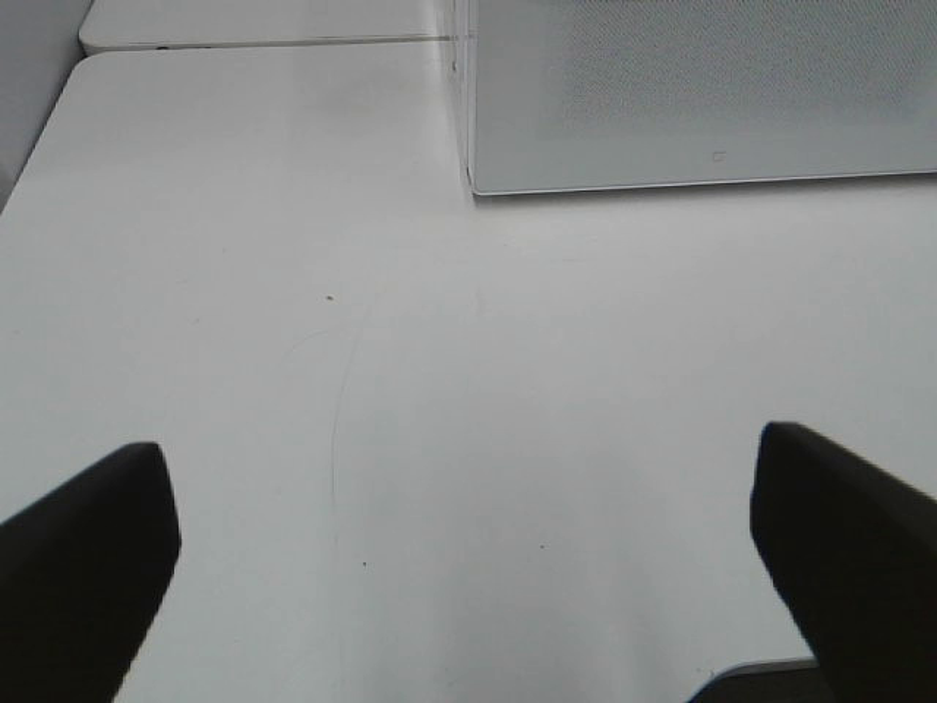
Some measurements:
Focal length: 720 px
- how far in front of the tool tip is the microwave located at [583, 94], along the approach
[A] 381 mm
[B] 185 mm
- A
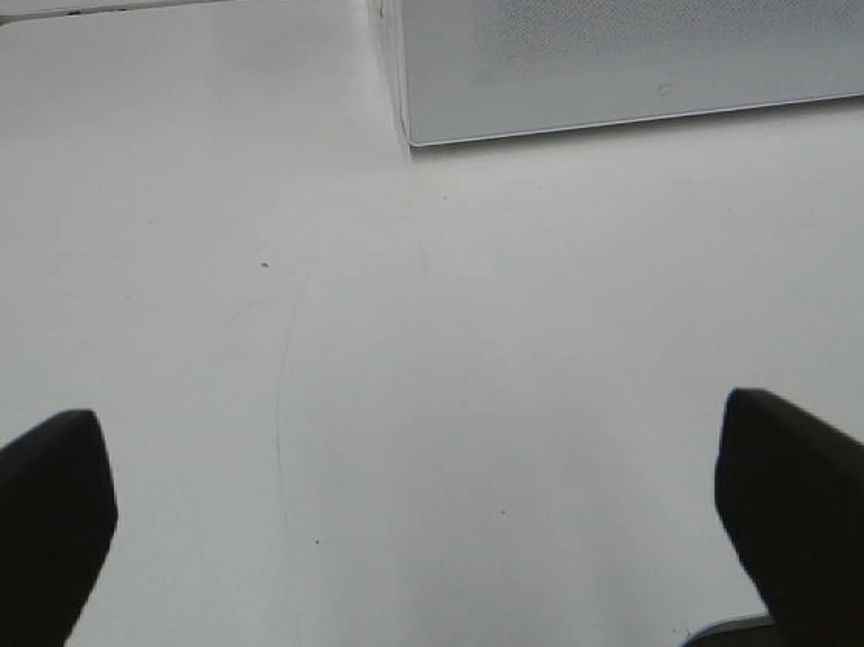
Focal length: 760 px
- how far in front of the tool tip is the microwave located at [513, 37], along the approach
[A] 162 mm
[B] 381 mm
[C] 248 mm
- B
